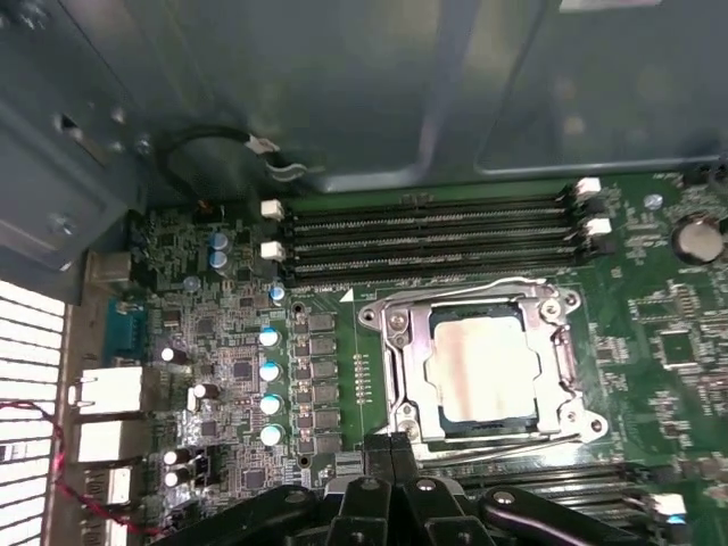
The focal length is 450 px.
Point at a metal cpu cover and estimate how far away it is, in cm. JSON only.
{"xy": [479, 355], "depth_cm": 19.5}
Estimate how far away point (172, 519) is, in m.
0.169
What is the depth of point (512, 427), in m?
0.190
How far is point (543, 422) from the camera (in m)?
0.189
